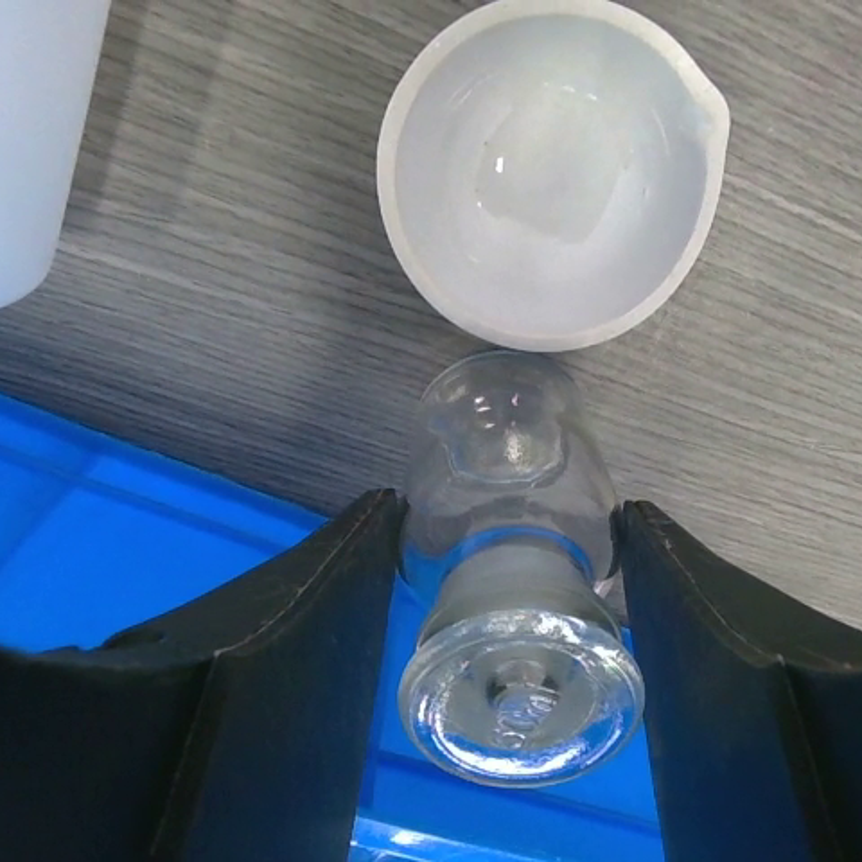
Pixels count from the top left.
Q: Which side should I shove the white squeeze bottle near [20, 58] from, left or right, so it slides out of the frame across the closer side edge?
A: Right
Q: Reading the camera's view from left to right, is the gripper reached after the white squeeze bottle near [20, 58]?
A: Yes
